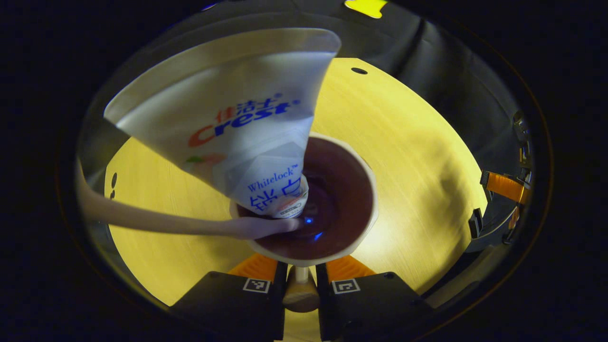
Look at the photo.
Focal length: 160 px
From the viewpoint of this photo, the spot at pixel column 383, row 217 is 0.188m away.
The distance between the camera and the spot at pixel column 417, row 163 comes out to 0.228m.
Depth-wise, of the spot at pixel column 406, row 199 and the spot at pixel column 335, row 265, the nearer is the spot at pixel column 335, row 265.
